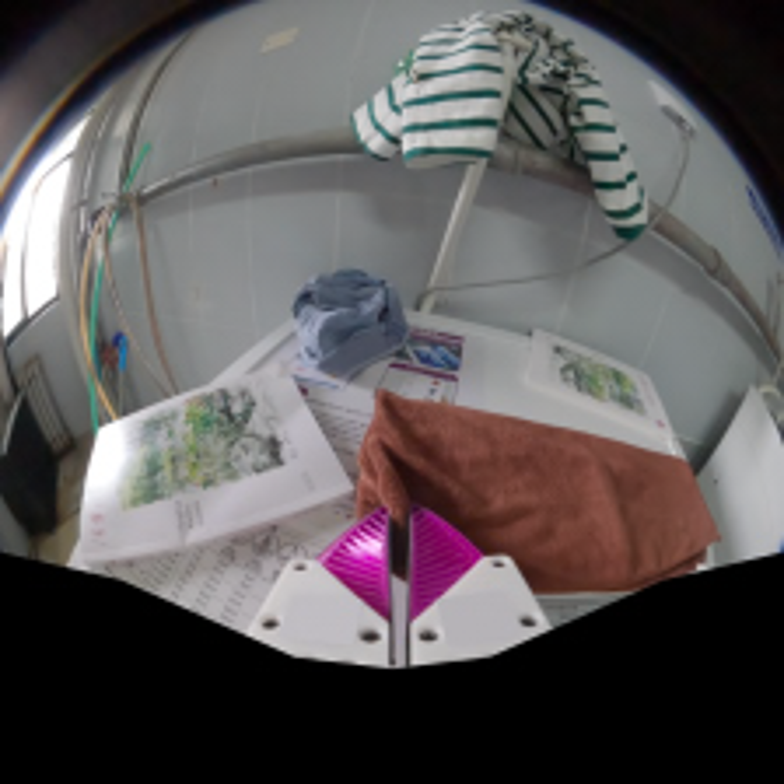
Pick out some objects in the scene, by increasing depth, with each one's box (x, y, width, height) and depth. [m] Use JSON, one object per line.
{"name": "white book", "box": [80, 371, 274, 193], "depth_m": 0.214}
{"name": "blue cloth", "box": [294, 270, 116, 108], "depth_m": 0.341}
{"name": "white book", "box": [525, 329, 147, 112], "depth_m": 0.350}

